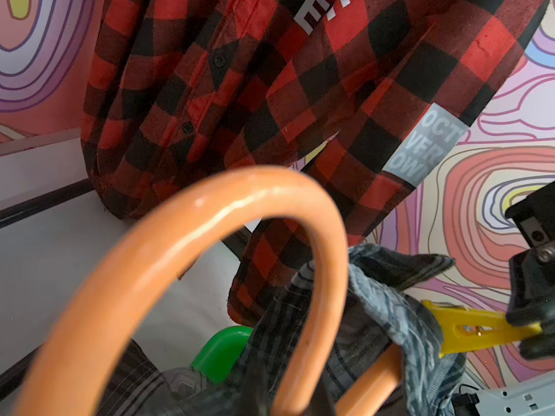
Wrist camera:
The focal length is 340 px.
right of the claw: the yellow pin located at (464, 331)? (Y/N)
Y.
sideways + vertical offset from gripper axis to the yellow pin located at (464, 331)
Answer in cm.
Right 9.0 cm, down 3.3 cm.
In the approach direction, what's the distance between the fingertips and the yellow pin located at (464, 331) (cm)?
4.6 cm.
